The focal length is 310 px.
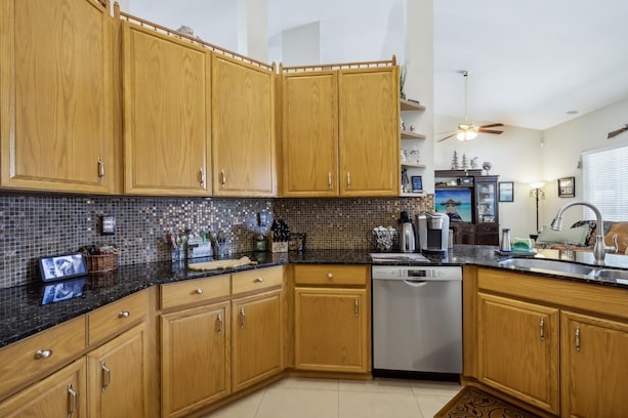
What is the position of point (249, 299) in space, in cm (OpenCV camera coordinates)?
(-43, 61, 209)

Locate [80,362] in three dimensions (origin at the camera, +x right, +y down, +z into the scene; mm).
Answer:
(-912, 598, 1207)

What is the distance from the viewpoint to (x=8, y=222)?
155 centimetres

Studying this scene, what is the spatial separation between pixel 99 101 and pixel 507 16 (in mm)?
4207

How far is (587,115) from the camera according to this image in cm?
597

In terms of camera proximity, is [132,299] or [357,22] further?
[357,22]

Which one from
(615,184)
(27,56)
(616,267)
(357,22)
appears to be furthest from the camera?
(615,184)

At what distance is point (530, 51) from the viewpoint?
421cm

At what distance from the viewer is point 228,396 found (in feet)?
6.64

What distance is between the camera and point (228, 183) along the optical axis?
2.28 meters

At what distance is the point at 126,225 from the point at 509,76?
224 inches

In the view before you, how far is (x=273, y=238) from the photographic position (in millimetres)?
2707

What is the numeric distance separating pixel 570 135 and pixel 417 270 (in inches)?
255

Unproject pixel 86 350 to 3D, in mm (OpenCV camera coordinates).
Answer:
(-912, 570, 1241)

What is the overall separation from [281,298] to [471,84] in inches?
208

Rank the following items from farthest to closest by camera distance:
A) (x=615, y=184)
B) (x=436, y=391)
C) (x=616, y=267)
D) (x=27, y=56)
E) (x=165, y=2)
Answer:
(x=615, y=184) → (x=165, y=2) → (x=436, y=391) → (x=616, y=267) → (x=27, y=56)

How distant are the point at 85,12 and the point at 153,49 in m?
0.39

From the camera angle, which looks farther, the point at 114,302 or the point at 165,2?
the point at 165,2

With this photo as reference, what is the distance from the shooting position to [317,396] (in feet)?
7.01

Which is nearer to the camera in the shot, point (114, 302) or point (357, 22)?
point (114, 302)

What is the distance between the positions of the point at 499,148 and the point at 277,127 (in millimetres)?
6739

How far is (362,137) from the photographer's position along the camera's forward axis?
2591 mm

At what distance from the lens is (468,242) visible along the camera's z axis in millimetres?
6828
